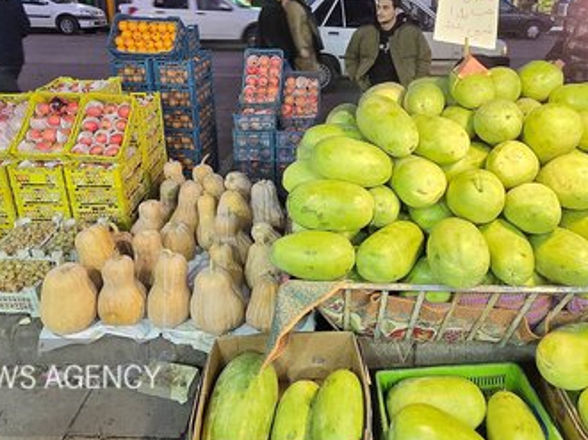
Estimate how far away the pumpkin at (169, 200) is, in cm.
361.9
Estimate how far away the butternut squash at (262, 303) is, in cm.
254.7
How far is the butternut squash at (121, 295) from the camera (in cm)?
262.3
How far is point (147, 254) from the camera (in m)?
2.939
